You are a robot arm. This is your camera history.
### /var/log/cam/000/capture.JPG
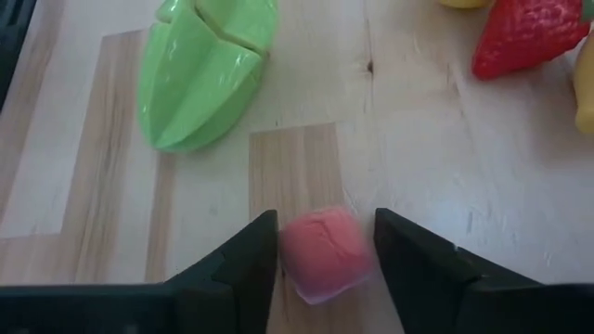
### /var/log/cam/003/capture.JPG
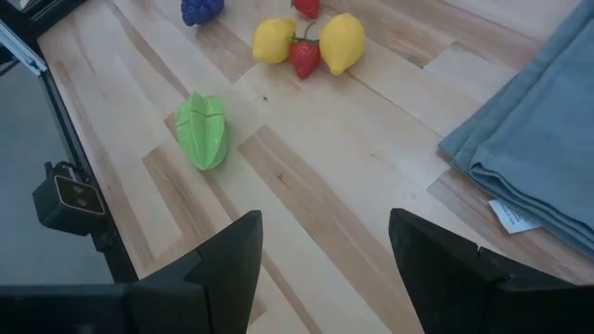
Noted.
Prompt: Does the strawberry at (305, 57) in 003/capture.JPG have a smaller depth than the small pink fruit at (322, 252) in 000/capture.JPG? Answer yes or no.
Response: no

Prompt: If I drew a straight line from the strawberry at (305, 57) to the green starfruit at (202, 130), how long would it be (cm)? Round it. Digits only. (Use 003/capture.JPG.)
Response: 12

